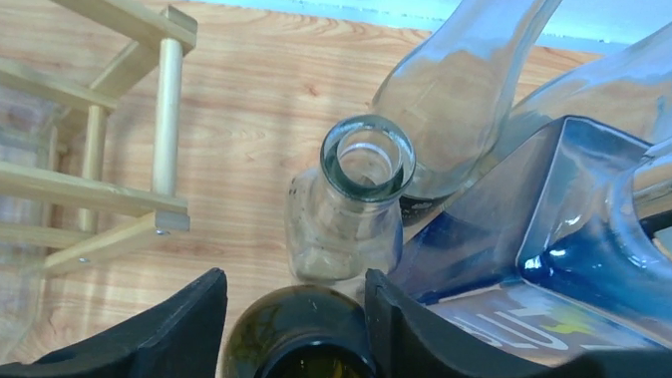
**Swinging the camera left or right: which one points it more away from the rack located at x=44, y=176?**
right

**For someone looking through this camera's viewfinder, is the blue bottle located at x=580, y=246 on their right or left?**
right

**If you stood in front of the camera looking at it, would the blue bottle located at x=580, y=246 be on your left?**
yes

